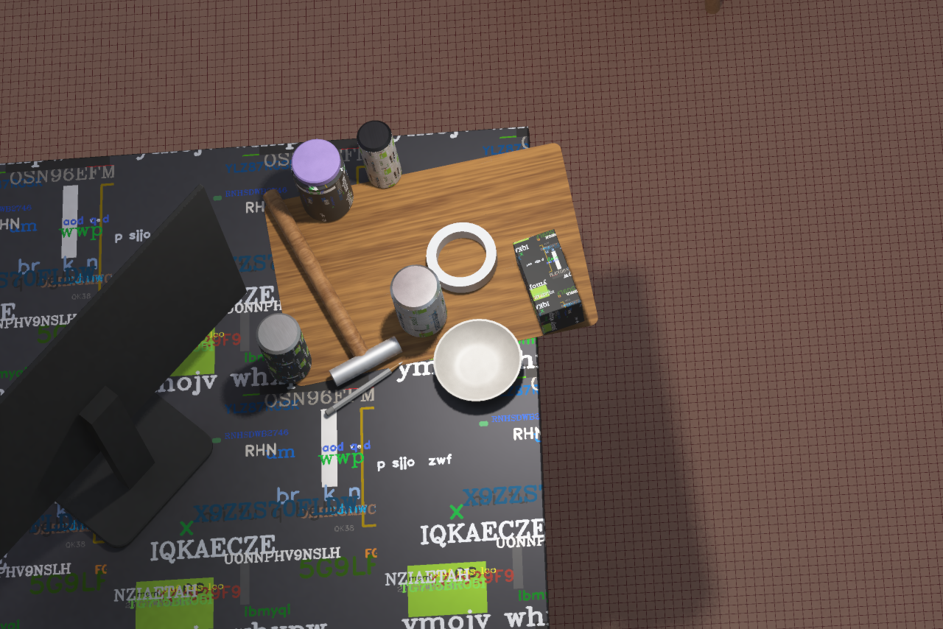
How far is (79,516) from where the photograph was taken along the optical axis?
450.8 cm

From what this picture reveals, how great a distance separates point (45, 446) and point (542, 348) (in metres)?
1.368

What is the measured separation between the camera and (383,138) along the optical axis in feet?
14.974

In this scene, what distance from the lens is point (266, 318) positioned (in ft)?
14.699

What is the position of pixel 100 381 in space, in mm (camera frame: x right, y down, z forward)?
(-519, 94, 4275)

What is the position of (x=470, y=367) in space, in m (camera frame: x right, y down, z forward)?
(-0.002, 0.078, 4.546)

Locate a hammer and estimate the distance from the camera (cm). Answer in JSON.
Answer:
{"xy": [330, 300], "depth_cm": 458.8}

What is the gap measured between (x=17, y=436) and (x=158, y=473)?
0.395 meters

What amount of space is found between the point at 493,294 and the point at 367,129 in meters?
0.310

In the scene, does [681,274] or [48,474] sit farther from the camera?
[681,274]

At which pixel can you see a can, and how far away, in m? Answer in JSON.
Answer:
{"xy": [379, 154], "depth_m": 4.570}

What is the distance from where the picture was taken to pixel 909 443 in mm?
5278

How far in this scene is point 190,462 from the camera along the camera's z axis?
4524 mm

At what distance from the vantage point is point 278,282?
4.636 m

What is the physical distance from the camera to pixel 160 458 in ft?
14.868

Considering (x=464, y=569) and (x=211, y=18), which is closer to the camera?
(x=464, y=569)

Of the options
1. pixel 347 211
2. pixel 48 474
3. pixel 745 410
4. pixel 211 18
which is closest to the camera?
pixel 48 474

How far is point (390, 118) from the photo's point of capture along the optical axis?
562.4 centimetres

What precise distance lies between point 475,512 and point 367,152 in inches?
22.20
